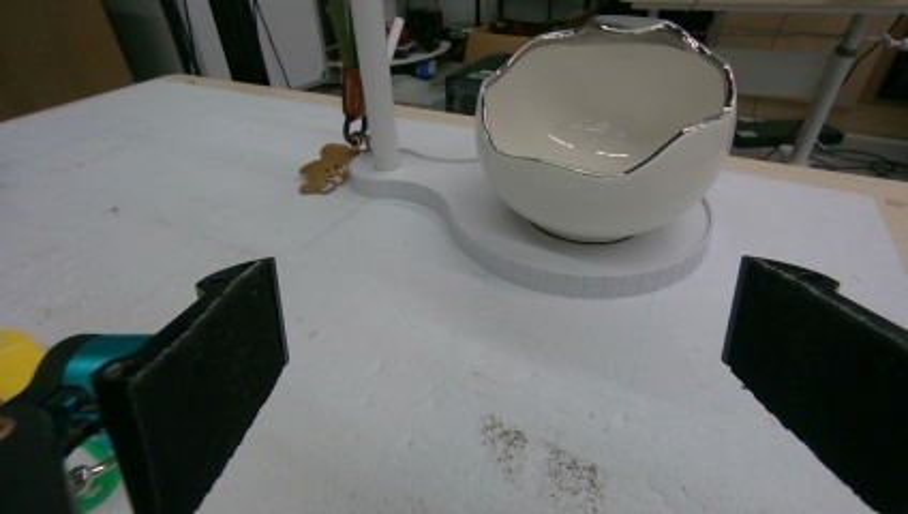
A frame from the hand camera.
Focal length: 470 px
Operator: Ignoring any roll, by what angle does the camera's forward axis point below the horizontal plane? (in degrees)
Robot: 37
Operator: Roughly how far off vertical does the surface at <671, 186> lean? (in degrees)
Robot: 5
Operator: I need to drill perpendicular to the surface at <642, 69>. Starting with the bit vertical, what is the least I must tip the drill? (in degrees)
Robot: 79
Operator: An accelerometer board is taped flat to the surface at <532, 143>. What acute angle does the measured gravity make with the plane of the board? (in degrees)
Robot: 41
